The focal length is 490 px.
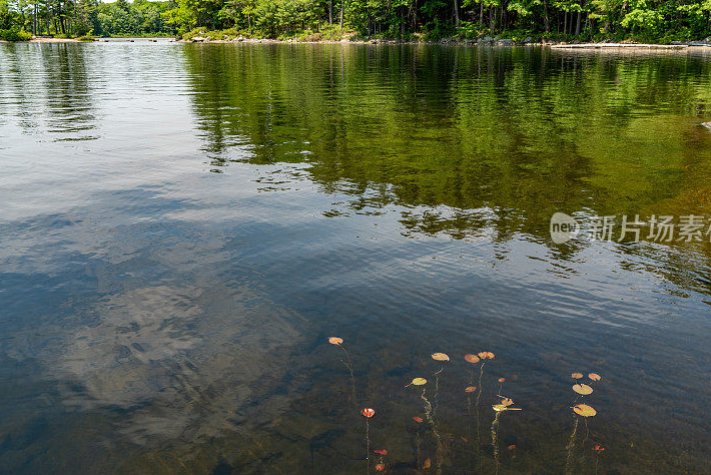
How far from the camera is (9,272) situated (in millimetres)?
6220

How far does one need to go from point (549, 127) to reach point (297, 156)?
26.4ft

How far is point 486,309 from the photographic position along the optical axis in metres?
5.32

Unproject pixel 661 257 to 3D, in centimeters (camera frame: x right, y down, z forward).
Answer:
(412, 26, 653)

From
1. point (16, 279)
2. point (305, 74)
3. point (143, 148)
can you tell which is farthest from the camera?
point (305, 74)

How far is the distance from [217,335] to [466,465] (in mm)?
2698

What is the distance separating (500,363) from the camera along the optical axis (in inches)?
173

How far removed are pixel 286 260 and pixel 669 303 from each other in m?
4.58

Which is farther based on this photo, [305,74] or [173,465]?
[305,74]

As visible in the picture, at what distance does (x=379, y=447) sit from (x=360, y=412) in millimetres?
384

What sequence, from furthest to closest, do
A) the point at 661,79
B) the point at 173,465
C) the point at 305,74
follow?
the point at 305,74
the point at 661,79
the point at 173,465

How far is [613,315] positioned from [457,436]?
104 inches

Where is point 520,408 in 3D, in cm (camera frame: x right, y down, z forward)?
(129, 133, 385)

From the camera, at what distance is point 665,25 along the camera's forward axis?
63857 millimetres

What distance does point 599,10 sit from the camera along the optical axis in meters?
69.1

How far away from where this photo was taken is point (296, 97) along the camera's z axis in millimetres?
21896

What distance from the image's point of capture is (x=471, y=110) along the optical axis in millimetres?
18258

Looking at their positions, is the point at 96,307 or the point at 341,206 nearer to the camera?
the point at 96,307

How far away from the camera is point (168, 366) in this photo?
4492mm

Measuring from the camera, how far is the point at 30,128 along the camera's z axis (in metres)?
15.4

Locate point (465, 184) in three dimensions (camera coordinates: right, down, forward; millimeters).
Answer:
(2150, -1031, 9587)

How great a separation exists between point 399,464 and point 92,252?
533cm

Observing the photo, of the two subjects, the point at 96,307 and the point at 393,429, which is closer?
the point at 393,429
